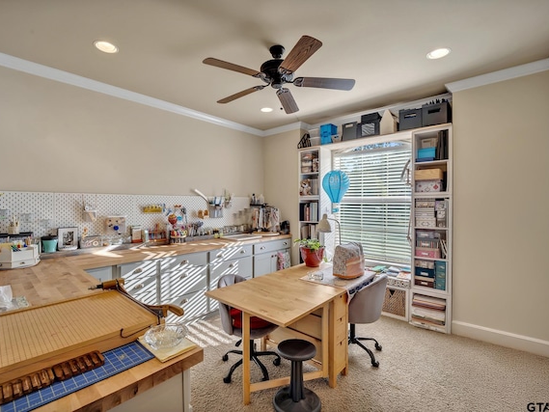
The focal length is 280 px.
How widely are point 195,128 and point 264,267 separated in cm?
218

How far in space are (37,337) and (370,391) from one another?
2092mm

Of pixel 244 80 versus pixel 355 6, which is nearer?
pixel 355 6

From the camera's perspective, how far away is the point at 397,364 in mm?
2401

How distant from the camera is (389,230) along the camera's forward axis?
3801mm

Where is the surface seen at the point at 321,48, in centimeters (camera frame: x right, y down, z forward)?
(38, -128, 226)

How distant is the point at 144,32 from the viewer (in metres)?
2.01

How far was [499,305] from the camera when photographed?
108 inches

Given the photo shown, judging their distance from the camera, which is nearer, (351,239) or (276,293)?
(276,293)

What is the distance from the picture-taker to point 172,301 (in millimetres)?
2900

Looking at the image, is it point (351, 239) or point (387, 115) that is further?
point (351, 239)

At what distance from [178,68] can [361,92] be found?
1.99 metres

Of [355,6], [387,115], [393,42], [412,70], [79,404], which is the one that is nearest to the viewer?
[79,404]

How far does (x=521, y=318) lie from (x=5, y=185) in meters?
4.82

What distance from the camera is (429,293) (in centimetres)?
310

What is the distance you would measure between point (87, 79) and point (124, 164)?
0.90 metres

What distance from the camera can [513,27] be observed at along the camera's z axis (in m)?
2.03

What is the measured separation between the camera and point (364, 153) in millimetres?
3975

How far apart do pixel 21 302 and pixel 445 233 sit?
3.64 meters

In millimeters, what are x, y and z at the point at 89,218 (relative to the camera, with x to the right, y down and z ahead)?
(-1932, 130, 2830)

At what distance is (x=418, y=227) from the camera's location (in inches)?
125

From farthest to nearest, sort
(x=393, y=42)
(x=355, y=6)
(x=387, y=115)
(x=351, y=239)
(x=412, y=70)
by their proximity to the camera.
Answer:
(x=351, y=239), (x=387, y=115), (x=412, y=70), (x=393, y=42), (x=355, y=6)

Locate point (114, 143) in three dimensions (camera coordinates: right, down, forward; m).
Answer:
(-1.77, -0.69, 3.01)
